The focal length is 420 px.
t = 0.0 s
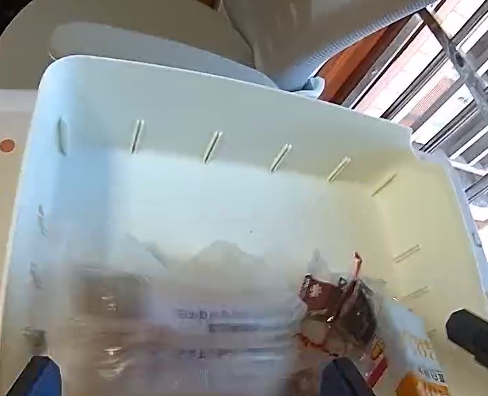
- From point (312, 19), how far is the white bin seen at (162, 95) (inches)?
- As the crow flies, point (312, 19) to the white bin seen at (162, 95) is 13.0 inches.
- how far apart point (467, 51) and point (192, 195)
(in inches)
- The actual distance between point (467, 51) and point (192, 195) is close to 22.5 inches.
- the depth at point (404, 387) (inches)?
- The image puts point (404, 387) at a depth of 8.4 inches.
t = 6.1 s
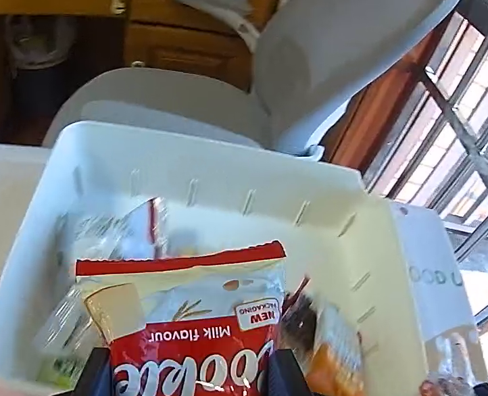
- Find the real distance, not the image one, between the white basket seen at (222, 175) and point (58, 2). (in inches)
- A straight line from the white basket seen at (222, 175) to point (58, 2) would be 31.2 inches long.
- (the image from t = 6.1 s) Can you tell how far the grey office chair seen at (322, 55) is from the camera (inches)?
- Looking through the camera, the grey office chair seen at (322, 55) is about 24.4 inches away.
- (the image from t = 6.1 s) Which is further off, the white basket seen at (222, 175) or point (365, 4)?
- Looking at the white basket seen at (222, 175) and point (365, 4), the one further back is point (365, 4).
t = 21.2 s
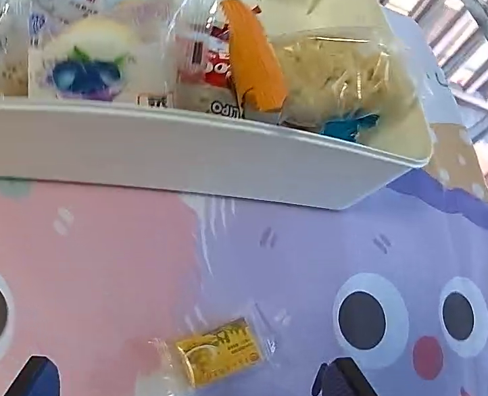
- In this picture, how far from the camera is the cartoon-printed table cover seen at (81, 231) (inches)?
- In camera coordinates, the cartoon-printed table cover seen at (81, 231) has a depth of 9.3 inches.
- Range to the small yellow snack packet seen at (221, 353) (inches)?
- From the look of it, the small yellow snack packet seen at (221, 353) is 8.4 inches from the camera.
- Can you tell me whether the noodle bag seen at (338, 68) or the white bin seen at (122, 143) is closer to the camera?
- Checking the noodle bag seen at (338, 68) against the white bin seen at (122, 143), the one with less depth is the white bin.
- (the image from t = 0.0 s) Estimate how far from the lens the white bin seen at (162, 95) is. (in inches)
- From the lens, the white bin seen at (162, 95) is about 10.9 inches away.
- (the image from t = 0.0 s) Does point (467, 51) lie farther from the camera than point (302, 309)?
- Yes.
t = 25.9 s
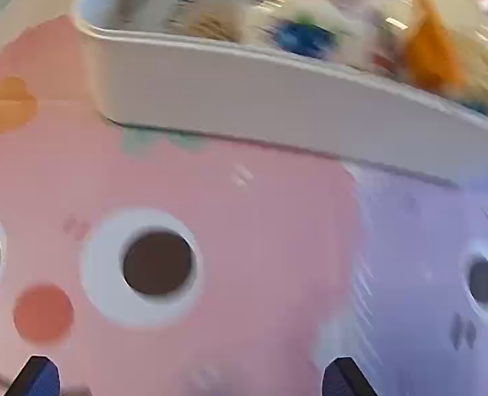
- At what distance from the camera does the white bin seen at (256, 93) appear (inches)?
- The estimated depth of the white bin seen at (256, 93) from the camera is 8.9 inches.
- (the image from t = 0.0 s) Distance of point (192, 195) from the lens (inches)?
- Point (192, 195) has a depth from the camera of 12.6 inches.
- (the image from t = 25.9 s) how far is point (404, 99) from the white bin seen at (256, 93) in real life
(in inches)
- The straight-line distance between the white bin seen at (256, 93) and point (404, 99) is 3.3 inches.
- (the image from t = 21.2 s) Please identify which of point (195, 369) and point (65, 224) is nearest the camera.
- Depth-wise, of point (195, 369) and point (65, 224), the nearer is point (195, 369).
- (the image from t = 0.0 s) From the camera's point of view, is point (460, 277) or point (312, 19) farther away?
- Between point (312, 19) and point (460, 277), the object deeper in the scene is point (312, 19).
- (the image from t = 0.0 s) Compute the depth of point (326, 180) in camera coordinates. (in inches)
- The image puts point (326, 180) at a depth of 15.2 inches.
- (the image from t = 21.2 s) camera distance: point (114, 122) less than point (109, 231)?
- Yes.
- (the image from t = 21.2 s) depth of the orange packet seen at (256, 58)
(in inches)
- Relative to the camera, the orange packet seen at (256, 58) sits at a depth of 7.0 inches.
